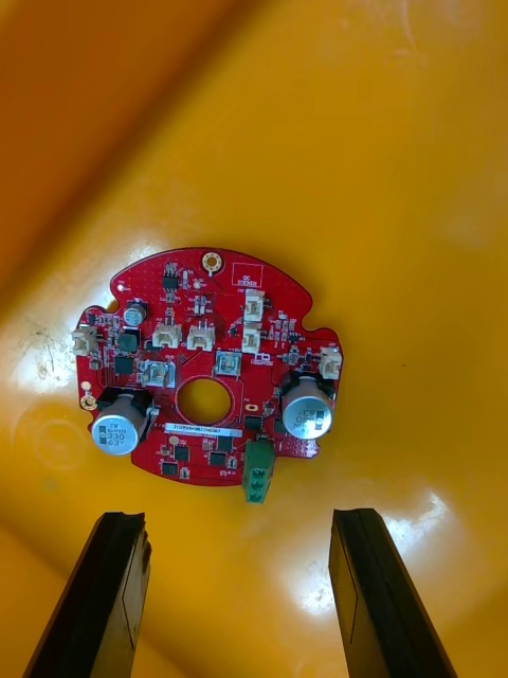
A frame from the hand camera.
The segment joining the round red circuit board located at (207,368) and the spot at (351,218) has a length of 7 cm.
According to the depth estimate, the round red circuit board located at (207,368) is 14 cm from the camera.
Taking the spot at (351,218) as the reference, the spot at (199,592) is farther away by 3 cm.
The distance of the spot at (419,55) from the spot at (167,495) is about 18 cm.
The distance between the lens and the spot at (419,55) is 13 cm.
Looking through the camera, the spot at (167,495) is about 16 cm away.
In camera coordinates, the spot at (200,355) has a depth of 14 cm.
